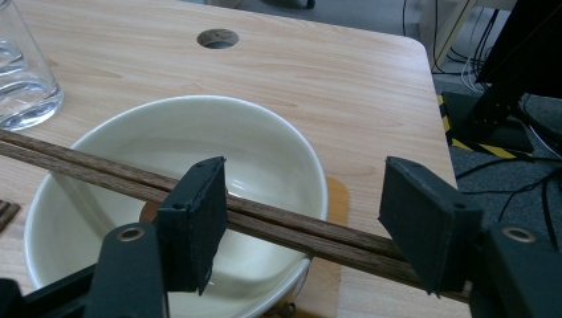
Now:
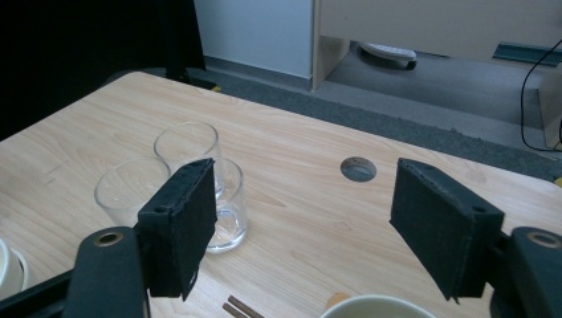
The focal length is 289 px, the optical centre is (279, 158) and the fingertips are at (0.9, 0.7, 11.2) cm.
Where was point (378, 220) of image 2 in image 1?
[236, 78]
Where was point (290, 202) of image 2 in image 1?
[129, 72]
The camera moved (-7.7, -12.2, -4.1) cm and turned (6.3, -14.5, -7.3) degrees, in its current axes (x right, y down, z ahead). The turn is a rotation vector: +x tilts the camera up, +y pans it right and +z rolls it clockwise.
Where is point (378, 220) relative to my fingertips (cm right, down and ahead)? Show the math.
Same point in image 1: (236, 78)
Lens distortion: small
Without the rotation = (236, 78) rotated by (-6.3, 14.5, 7.3) degrees = (318, 111)
Shift in y = 111 - 220 = -109 px
Pixels from centre = 111 - 158 = -47 px
Depth = (focal length * move down - pixels from centre * move ahead) / shift = (289 * (-12.2) - (-47) * (-4.1)) / (-109) = (-3525.8 - 192.7) / (-109) = -3718.5 / (-109) = 34.1 cm
Right of the camera = (x - centre x) * depth / focal length = (378 - 279) * 34.1 / 289 = 11.7 cm
Down from the camera = (y - centre y) * depth / focal length = (220 - 158) * 34.1 / 289 = 7.3 cm
Offset = (right, down, depth) - fingertips = (11.7, 7.3, 34.1) - (0.9, 0.7, 11.2) = (10.8, 6.6, 22.9) cm
Between the fingers? no
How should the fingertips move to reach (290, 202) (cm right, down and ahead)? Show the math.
Same point in image 1: (129, 72)
Lens distortion: small
Without the rotation = (129, 72) rotated by (-6.3, 14.5, 7.3) degrees = (224, 100)
Shift in y = 100 - 202 = -102 px
Pixels from centre = 100 - 158 = -58 px
Depth = (focal length * move down - pixels from centre * move ahead) / shift = (289 * (-12.2) - (-58) * (-4.1)) / (-102) = (-3525.8 - 237.8) / (-102) = -3763.6 / (-102) = 36.9 cm
Right of the camera = (x - centre x) * depth / focal length = (290 - 279) * 36.9 / 289 = 1.4 cm
Down from the camera = (y - centre y) * depth / focal length = (202 - 158) * 36.9 / 289 = 5.6 cm
Offset = (right, down, depth) - fingertips = (1.4, 5.6, 36.9) - (0.9, 0.7, 11.2) = (0.5, 4.9, 25.7) cm
Between the fingers? no
